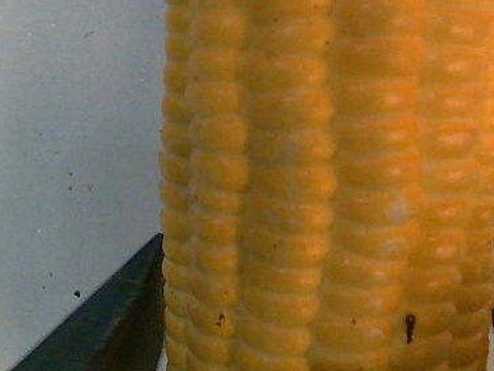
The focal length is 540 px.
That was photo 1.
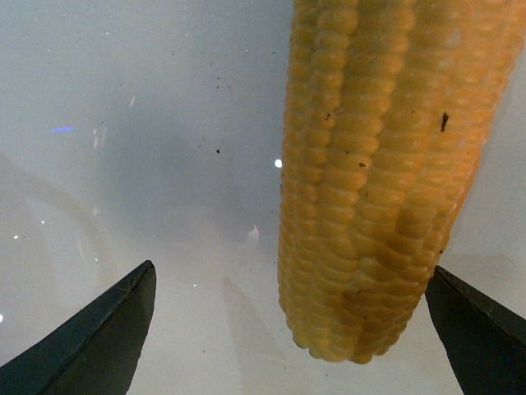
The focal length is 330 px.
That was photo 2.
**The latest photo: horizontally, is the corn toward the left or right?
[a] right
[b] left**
[a]

